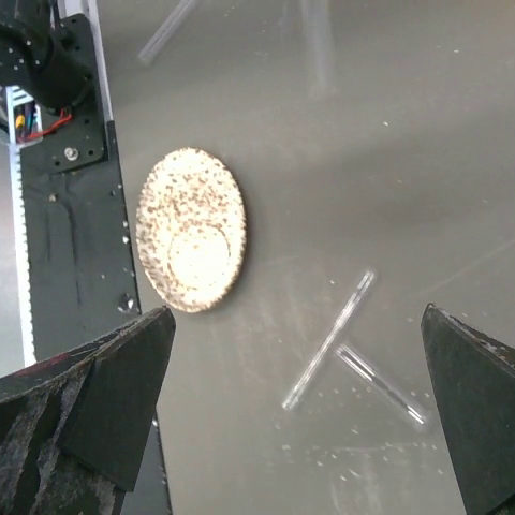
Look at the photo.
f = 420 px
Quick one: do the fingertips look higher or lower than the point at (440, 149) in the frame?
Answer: lower
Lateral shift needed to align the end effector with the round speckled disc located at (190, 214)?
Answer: left 11.5 centimetres
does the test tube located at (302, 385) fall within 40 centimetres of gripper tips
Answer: yes
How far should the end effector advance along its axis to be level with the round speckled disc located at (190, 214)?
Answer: 23.1 centimetres
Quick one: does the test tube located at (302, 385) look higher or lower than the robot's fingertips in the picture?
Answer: lower
